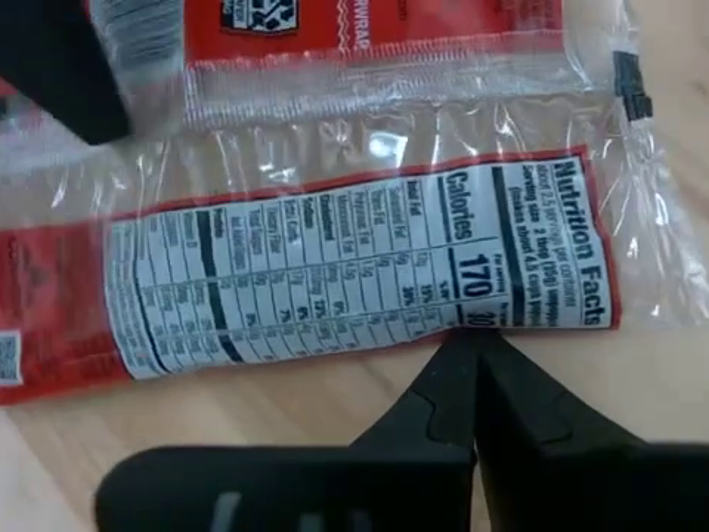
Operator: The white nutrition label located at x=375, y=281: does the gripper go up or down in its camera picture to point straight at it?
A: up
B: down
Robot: A
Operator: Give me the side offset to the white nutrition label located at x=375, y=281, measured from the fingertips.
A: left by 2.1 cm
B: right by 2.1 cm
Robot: A
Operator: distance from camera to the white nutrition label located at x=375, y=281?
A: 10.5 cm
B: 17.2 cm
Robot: A
